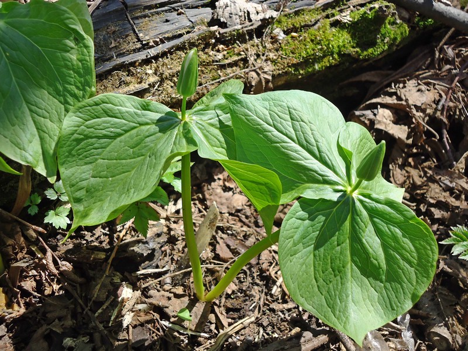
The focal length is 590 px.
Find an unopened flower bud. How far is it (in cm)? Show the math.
Position in the image: (188, 74)
Edge pixels: (185, 97), (193, 48)
Size in the image = √((193 - 185)² + (97 - 48)²) = 50 px
Real size ≈ 3.0 cm
Distance from the camera = focal length × real size / size in the image = 590 × 3.0 / 50 = 35.4 cm
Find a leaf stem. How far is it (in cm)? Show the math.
Position in the image: (189, 219)
Edge pixels: (182, 98), (198, 298)
Size in the image = √((198 - 182)² + (298 - 98)²) = 201 px
Real size ≈ 13.2 cm
Distance from the camera = focal length × real size / size in the image = 590 × 13.2 / 201 = 38.7 cm
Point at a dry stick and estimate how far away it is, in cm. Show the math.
Position in the image: (75, 293)
Edge pixels: (37, 236), (110, 343)
Size in the image = √((110 - 37)² + (343 - 236)²) = 130 px
Real size ≈ 9.1 cm
Distance from the camera = focal length × real size / size in the image = 590 × 9.1 / 130 = 41.3 cm
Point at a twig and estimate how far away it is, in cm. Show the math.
Position in the image: (109, 262)
Edge pixels: (87, 310), (130, 220)
Size in the image = √((130 - 87)² + (310 - 220)²) = 100 px
Real size ≈ 7.5 cm
Distance from the camera = focal length × real size / size in the image = 590 × 7.5 / 100 = 44.2 cm
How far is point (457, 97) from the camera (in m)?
0.564
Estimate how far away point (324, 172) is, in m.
0.360
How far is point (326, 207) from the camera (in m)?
0.356
